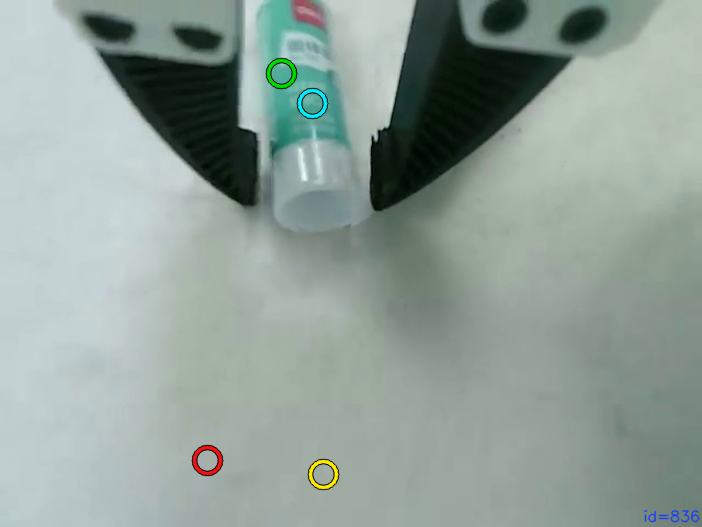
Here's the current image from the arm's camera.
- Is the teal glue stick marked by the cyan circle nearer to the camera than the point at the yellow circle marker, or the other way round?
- The point at the yellow circle marker
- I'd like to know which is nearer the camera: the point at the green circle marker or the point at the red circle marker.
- The point at the red circle marker
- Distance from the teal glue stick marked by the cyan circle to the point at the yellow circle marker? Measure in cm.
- About 9.4 cm
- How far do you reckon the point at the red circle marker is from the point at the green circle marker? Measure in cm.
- About 10.3 cm
